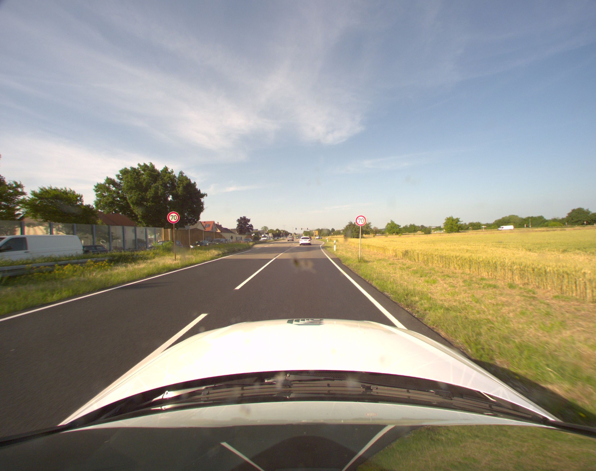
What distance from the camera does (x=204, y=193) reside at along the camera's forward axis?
4725 centimetres

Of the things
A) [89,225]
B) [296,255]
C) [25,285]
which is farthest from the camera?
[89,225]

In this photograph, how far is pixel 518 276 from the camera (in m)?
6.93

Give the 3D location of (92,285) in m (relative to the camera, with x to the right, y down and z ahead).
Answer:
(-6.28, 1.52, 6.68)

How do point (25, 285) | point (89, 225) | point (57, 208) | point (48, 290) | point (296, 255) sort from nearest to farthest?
point (48, 290) < point (25, 285) < point (296, 255) < point (57, 208) < point (89, 225)

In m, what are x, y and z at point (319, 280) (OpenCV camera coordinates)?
(0.57, 1.55, 7.49)

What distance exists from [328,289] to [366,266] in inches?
177

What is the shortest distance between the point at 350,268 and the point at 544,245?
1826cm

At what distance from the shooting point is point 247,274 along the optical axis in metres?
8.91

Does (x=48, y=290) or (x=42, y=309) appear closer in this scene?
(x=42, y=309)

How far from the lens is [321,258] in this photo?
49.5ft

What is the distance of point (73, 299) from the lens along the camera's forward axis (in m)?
5.65

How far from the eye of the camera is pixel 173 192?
122 ft

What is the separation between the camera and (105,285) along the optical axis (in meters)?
7.00

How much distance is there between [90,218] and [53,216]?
11.1ft

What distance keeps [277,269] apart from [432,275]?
615 centimetres

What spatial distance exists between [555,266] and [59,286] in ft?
46.8

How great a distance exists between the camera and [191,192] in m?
39.2

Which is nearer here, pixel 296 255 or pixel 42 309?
pixel 42 309

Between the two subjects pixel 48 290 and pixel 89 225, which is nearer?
pixel 48 290

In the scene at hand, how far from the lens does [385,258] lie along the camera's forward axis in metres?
15.0

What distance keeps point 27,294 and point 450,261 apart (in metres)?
14.2

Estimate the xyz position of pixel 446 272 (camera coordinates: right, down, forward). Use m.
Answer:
(5.78, 1.51, 8.94)
